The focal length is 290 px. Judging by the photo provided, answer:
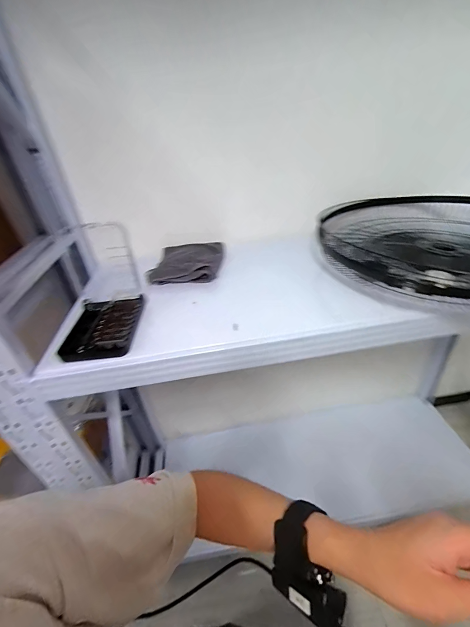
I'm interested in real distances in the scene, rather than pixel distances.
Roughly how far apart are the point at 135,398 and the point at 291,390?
0.629m

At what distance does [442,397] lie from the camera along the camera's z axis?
4.196ft

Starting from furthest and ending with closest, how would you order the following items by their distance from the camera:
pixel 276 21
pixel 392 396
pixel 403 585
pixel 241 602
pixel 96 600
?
pixel 392 396 > pixel 241 602 > pixel 276 21 > pixel 96 600 > pixel 403 585

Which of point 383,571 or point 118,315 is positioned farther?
point 118,315

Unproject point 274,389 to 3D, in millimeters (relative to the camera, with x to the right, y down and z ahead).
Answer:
(170, 321, 1237)

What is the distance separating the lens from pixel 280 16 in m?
0.433

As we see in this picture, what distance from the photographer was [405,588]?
212mm

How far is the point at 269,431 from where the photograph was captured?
1248mm

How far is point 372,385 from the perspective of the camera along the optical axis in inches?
48.12

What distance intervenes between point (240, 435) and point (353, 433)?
47.2 cm

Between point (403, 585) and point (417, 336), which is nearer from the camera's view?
point (403, 585)

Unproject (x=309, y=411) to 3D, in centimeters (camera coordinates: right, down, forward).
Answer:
(31.9, 42.1, 125.1)

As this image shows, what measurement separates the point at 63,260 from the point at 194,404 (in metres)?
0.747

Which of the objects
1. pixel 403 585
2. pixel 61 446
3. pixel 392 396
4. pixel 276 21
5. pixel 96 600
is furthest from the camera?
pixel 392 396

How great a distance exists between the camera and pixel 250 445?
1238 millimetres

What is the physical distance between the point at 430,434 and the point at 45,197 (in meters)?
1.460

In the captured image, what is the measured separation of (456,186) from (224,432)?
1122 mm

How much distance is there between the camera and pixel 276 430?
1250mm

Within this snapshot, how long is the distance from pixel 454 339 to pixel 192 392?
0.980m

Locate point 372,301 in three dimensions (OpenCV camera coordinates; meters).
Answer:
(0.249, -0.021, 0.529)

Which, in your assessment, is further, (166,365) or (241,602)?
(241,602)

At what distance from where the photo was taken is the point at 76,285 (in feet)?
2.381

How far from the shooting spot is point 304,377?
1.234 metres
